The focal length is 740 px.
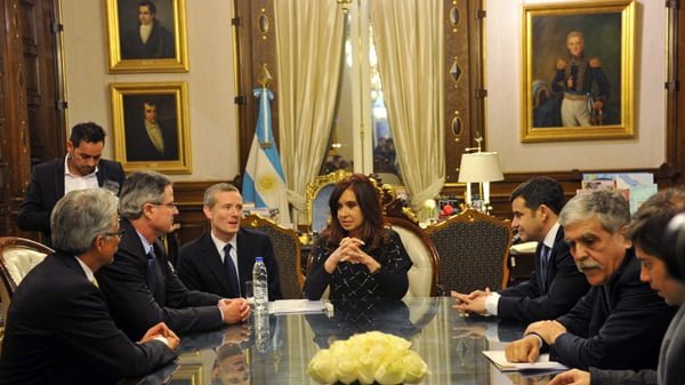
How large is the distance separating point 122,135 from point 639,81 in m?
5.67

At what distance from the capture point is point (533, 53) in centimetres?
800

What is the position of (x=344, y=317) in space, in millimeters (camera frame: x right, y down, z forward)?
(8, 560, 3312)

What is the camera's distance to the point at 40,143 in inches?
302

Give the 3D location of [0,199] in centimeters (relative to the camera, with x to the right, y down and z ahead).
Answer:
(-300, 6, 646)

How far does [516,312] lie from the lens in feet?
10.2

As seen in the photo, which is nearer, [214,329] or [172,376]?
[172,376]

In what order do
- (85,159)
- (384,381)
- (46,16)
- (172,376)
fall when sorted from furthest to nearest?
(46,16)
(85,159)
(172,376)
(384,381)

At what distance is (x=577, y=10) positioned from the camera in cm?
793

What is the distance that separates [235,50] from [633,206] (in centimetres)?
445

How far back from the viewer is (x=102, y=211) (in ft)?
8.70

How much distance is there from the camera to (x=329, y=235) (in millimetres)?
3980

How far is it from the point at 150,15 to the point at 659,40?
5508 millimetres

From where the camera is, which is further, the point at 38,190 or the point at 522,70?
the point at 522,70

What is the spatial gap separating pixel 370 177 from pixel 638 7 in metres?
4.78

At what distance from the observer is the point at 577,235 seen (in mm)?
2500

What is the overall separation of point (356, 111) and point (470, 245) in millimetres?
3232

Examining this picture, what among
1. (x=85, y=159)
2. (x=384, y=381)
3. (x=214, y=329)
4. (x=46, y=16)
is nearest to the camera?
(x=384, y=381)

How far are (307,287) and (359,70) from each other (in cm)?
469

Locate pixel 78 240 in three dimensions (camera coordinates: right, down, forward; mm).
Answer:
(-944, 171, 2627)

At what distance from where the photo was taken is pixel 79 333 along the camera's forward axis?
249cm

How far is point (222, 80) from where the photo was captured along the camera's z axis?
8086 mm

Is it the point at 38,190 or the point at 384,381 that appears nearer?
the point at 384,381
